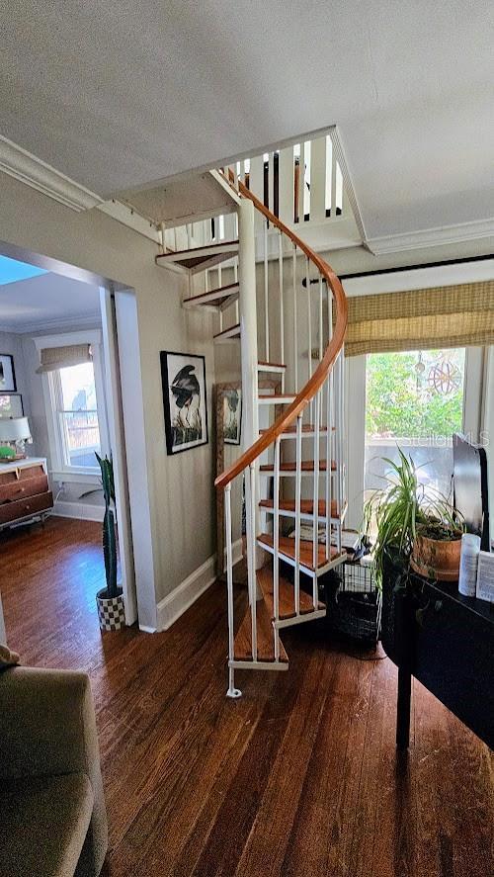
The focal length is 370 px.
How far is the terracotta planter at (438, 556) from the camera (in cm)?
132.8
